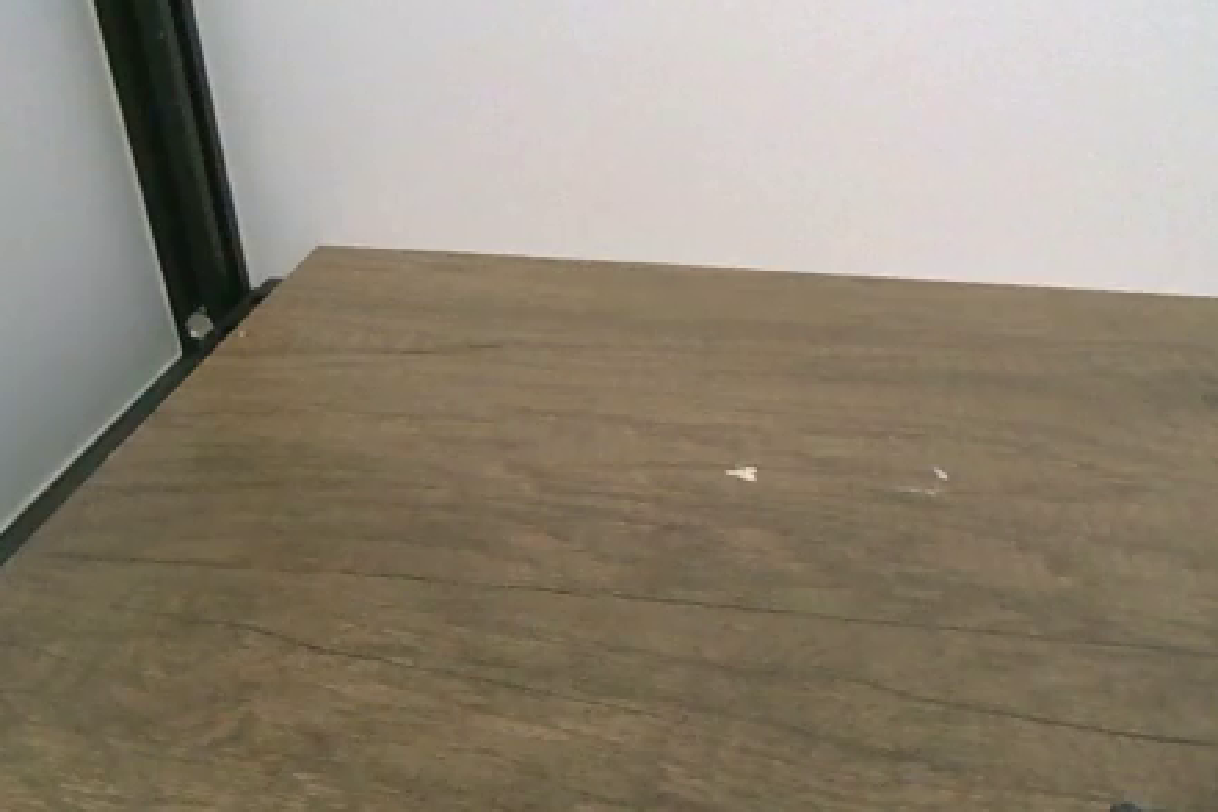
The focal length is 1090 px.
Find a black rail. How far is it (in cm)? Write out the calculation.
Pixel: (156, 95)
Edges: (116, 86), (202, 68)
Size in the image = sqrt((202 - 116)**2 + (86 - 68)**2) = 88 px
Actual size ~ 3.9 cm
Distance = focal length * actual size / size in the image = 1090 * 3.9 / 88 = 48.3 cm
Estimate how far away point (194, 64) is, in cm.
46.8
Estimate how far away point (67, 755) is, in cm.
26.0
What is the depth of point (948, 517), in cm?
33.0
